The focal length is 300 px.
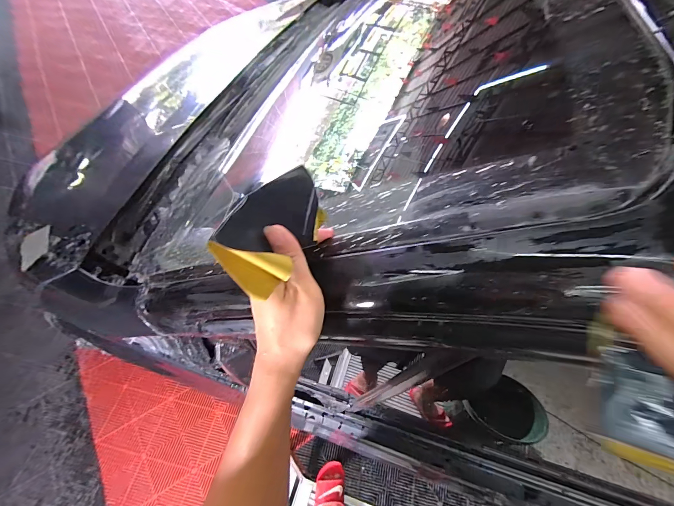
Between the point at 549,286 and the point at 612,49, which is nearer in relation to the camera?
the point at 549,286

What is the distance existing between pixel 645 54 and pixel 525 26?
132 mm

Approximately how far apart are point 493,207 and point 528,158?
0.05 metres

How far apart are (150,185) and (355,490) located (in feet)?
5.43

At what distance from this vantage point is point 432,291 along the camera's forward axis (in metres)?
0.24

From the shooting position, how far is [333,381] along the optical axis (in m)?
1.41

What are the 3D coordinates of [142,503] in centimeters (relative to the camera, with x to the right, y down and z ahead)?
(-101.6, 131.0, 158.7)

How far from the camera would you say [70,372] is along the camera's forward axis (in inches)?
72.29

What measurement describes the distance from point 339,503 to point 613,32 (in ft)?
4.55

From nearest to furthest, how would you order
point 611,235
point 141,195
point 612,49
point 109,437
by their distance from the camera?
point 611,235
point 612,49
point 141,195
point 109,437

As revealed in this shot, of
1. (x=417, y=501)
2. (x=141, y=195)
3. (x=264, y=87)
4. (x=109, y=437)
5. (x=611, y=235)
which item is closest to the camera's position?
(x=611, y=235)

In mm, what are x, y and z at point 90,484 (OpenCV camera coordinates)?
(-1264, 1187, 1557)

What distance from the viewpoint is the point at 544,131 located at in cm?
24.9

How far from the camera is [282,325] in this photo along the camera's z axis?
252 millimetres

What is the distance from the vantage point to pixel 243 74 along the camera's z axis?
3.965 ft

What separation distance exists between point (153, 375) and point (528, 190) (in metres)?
2.12

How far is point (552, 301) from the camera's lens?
0.649ft

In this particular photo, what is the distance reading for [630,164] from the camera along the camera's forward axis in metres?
0.20

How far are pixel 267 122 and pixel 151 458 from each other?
1.85 m

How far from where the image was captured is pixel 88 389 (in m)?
1.74

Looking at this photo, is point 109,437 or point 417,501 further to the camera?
point 109,437

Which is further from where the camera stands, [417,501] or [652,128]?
[417,501]

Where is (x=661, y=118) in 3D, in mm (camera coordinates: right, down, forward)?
(221, -92, 207)
